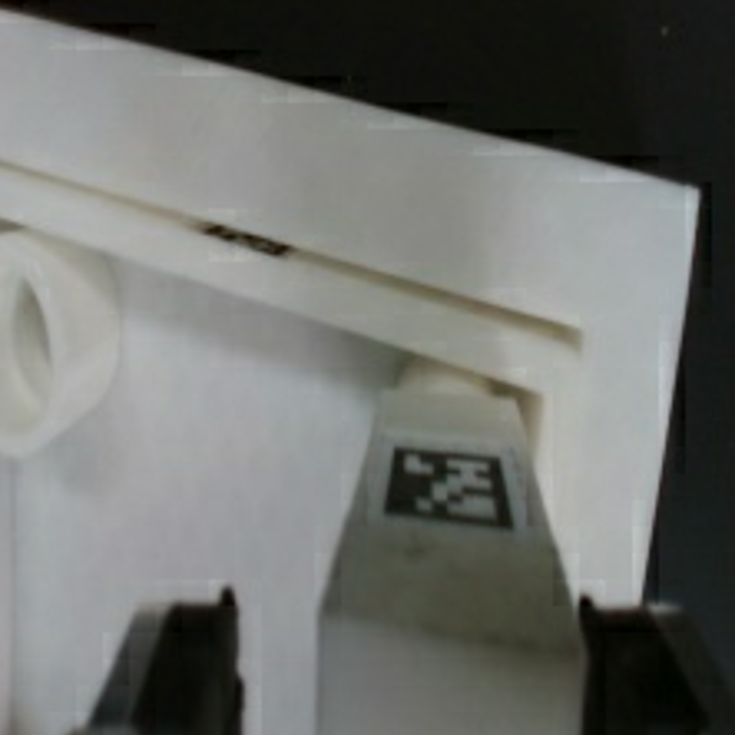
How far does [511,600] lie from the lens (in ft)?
0.207

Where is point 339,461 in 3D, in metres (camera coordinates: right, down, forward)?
(-0.008, 0.016, 0.153)

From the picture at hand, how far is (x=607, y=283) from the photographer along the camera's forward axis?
11.3cm

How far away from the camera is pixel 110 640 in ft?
0.561

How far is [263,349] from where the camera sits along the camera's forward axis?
5.99 inches

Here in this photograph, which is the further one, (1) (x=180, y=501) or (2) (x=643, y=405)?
(1) (x=180, y=501)

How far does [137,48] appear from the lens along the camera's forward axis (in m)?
0.122

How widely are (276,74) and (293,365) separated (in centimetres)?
4.6

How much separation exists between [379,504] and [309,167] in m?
0.057

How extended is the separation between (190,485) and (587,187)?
12.0 centimetres

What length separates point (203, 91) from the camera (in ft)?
0.394

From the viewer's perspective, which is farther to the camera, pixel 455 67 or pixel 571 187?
pixel 455 67

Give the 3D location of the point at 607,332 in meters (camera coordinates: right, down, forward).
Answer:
(0.053, -0.004, 0.114)

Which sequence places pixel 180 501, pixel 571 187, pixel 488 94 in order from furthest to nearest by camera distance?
pixel 180 501 > pixel 488 94 > pixel 571 187

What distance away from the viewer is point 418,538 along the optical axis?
0.072m

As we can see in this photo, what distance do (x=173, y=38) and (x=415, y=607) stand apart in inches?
4.87

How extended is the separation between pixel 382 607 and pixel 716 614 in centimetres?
12.8

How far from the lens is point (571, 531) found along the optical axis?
121 mm

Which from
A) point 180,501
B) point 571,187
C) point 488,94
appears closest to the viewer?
point 571,187

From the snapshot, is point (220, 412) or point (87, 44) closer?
point (87, 44)

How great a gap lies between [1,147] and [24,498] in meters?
0.070

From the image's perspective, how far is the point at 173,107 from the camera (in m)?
0.122

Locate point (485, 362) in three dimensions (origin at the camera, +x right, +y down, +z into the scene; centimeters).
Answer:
(2.7, -0.1, 11.9)
